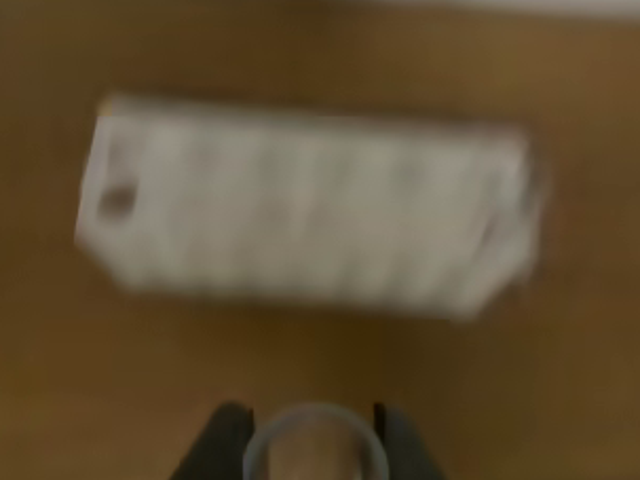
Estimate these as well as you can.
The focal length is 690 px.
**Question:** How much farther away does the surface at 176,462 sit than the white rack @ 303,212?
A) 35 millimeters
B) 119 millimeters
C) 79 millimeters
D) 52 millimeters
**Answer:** D

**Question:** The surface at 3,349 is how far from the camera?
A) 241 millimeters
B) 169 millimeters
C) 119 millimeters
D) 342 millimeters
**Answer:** D

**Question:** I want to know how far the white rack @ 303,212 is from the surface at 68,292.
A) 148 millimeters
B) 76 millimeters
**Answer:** A

